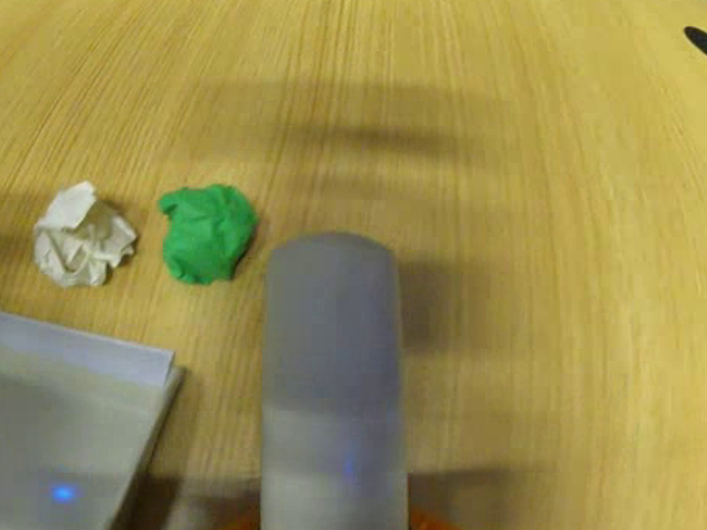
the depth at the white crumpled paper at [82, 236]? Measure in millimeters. 161 mm
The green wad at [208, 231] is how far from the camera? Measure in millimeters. 166 mm
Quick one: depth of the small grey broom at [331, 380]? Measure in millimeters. 112 mm
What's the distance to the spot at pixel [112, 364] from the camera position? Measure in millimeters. 160 mm
